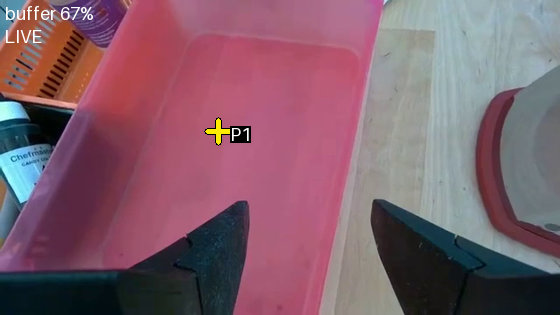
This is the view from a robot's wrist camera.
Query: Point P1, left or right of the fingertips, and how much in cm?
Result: Left 7 cm.
